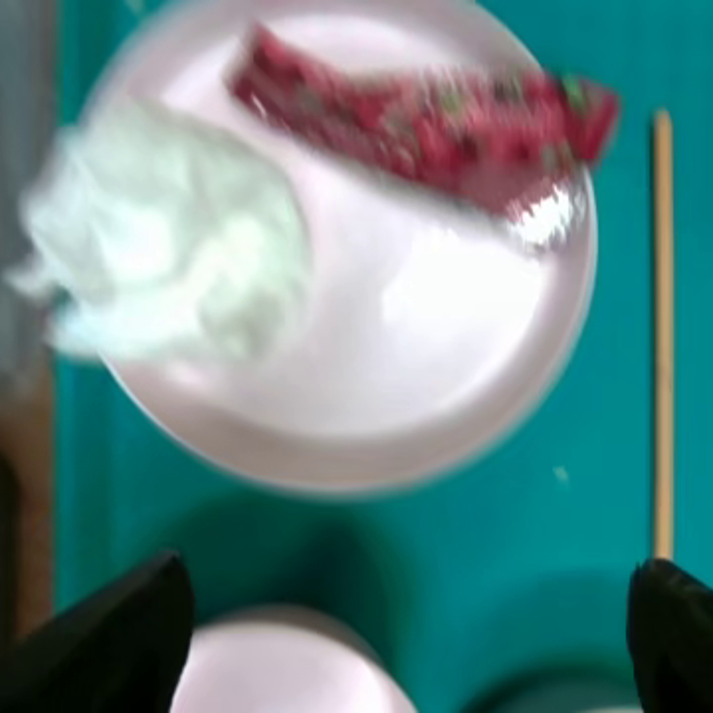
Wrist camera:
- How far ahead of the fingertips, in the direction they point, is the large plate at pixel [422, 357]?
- roughly 6.1 inches
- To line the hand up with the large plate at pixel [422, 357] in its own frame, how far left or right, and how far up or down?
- right 0.2 inches, down 1.5 inches
